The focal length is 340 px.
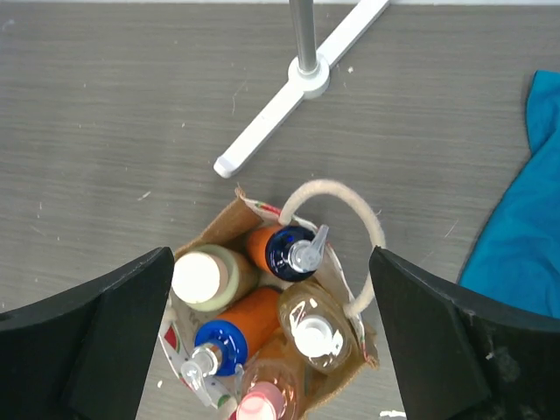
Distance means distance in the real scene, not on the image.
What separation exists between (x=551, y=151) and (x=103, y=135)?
0.628 meters

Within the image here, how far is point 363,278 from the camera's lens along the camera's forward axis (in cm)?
44.4

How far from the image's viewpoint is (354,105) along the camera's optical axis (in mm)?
480

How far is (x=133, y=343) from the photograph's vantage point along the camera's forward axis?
111mm

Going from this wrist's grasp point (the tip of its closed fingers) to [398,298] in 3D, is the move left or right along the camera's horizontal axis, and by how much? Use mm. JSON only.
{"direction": "right", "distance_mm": 44}

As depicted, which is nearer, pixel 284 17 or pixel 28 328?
pixel 28 328

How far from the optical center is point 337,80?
490mm

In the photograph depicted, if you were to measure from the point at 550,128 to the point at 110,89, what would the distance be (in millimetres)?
635

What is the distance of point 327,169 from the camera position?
474 millimetres

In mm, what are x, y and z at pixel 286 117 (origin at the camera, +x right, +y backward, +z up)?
(16, -488, 137)

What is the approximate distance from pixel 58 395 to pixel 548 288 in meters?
0.483

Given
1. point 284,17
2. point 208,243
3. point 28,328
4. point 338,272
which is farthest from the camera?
point 284,17

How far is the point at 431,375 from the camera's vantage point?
0.091 m

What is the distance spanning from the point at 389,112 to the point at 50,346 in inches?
18.78

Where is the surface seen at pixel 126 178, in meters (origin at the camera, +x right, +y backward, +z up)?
(-0.232, -0.533, 0.056)

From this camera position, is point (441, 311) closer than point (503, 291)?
Yes

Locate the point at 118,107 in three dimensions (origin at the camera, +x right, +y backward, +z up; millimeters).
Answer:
(-255, -555, 174)

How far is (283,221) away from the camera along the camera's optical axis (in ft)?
1.088

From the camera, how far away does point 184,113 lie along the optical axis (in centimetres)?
53.0

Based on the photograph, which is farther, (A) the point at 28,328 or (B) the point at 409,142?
(B) the point at 409,142

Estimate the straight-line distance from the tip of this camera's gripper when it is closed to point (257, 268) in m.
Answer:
0.314

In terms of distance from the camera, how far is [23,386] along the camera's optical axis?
0.064 meters

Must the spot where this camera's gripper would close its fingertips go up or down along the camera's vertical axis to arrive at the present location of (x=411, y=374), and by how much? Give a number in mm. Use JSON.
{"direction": "down", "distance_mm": 32}

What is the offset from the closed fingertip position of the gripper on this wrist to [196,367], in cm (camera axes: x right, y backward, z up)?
(-6.5, -14.3, -11.3)

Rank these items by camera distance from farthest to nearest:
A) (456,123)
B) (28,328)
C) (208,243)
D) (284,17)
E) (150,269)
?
(284,17), (456,123), (208,243), (150,269), (28,328)

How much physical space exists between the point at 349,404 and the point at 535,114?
0.430 m

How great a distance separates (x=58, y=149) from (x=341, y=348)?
1.804 ft
